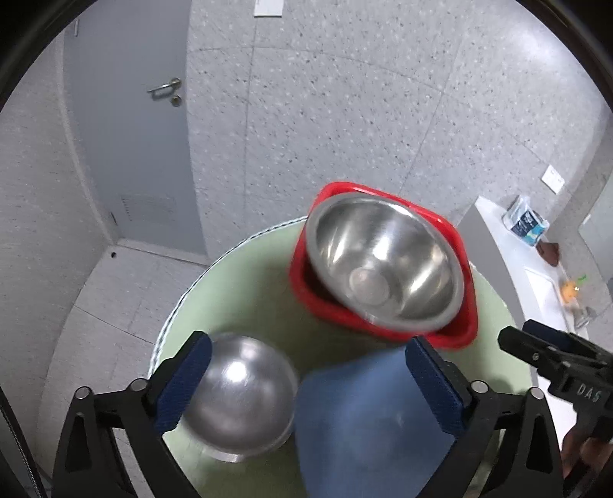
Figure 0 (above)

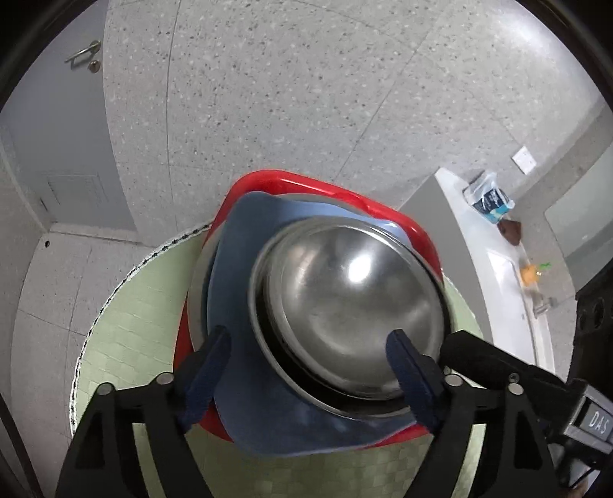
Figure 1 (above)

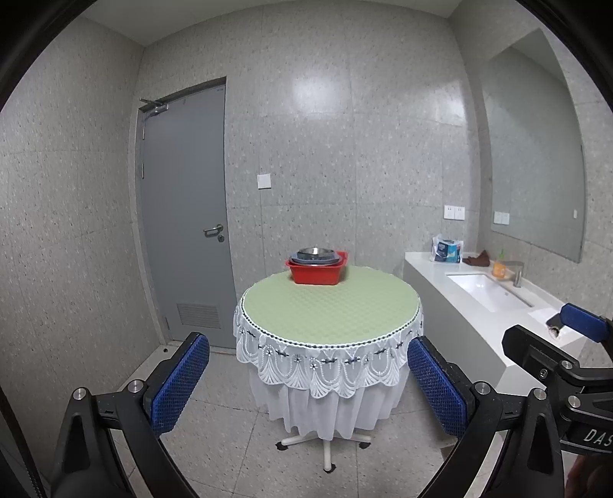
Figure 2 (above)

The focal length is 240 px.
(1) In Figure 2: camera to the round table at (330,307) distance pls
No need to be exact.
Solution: 749 mm
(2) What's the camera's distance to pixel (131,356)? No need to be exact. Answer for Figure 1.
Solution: 173 mm
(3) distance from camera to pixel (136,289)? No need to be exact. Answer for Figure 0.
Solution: 1252 mm
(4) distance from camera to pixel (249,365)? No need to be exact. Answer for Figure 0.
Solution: 241 mm
